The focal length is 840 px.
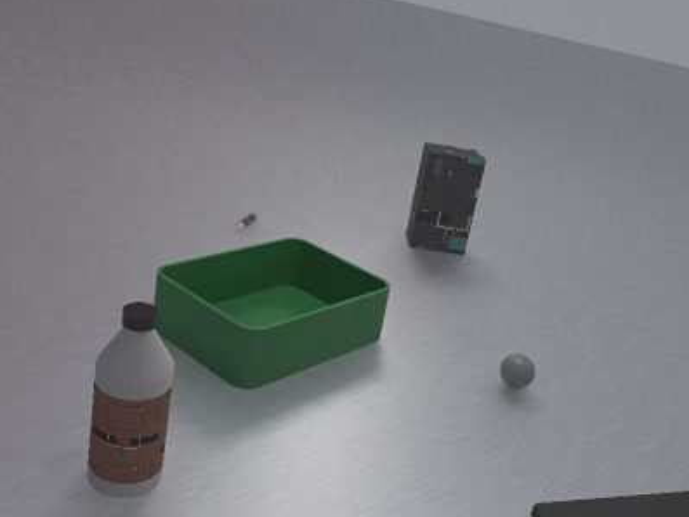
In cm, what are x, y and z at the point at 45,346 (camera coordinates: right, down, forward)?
(-34.2, 10.0, 94.9)

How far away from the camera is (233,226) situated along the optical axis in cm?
139.9

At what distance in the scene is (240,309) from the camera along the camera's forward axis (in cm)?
111.2

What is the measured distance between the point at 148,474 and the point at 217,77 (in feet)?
6.489

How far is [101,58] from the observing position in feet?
8.348

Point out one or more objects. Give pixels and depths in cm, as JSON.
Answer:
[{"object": "box", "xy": [445, 198], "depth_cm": 141.7}, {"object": "bin", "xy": [264, 301], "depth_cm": 114.9}, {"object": "bottle", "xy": [131, 406], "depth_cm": 70.7}, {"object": "ball", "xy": [518, 370], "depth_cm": 102.9}]

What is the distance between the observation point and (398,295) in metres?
1.251

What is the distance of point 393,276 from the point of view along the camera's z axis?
4.315 ft

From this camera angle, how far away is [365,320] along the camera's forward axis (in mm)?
1062

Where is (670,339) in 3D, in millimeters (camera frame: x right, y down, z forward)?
(483, 119, 1276)

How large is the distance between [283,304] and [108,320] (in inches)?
9.50

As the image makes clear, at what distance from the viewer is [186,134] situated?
1885 mm

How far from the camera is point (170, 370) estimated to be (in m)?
0.725
